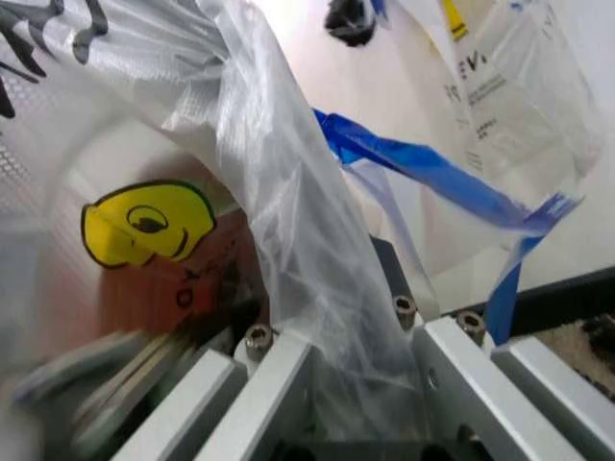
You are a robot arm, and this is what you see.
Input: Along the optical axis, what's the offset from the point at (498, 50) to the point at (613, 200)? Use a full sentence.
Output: Taking the point at (498, 50) as the reference, the point at (613, 200) is farther away by 7.1 cm.
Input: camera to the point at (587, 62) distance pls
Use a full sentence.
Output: The range from the camera to the point at (587, 62) is 30.9 cm.
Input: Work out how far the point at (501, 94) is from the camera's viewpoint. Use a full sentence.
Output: Looking through the camera, the point at (501, 94) is about 33.7 cm away.
